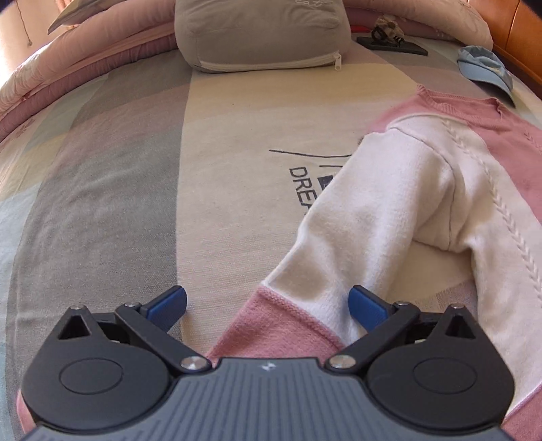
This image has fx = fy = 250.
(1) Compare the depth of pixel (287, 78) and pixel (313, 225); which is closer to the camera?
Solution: pixel (313, 225)
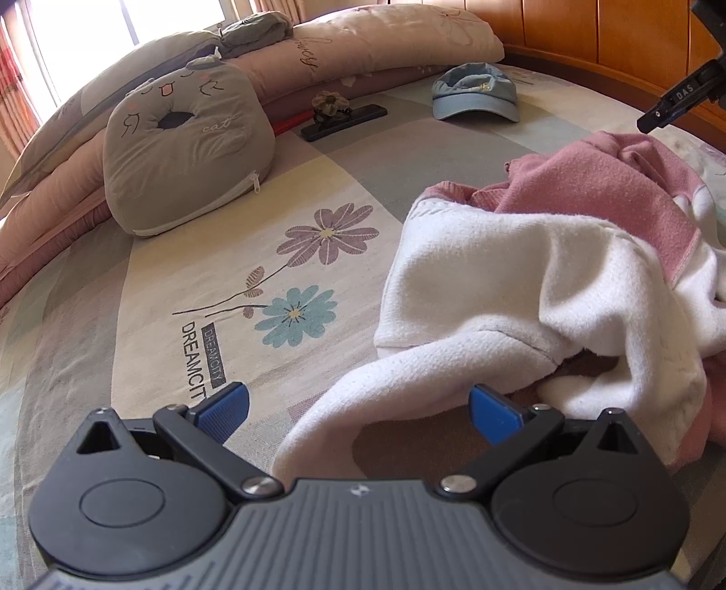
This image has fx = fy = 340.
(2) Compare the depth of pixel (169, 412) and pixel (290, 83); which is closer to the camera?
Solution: pixel (169, 412)
